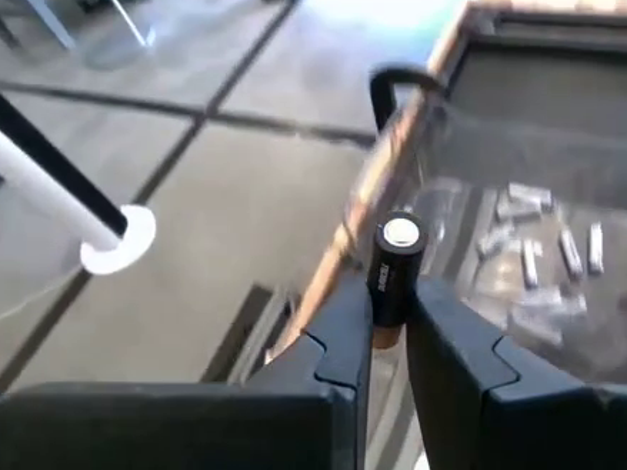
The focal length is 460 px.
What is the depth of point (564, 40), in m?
0.575
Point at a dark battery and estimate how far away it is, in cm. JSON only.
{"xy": [393, 262], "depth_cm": 8.8}
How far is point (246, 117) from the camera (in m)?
1.991
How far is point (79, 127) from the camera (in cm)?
223.6
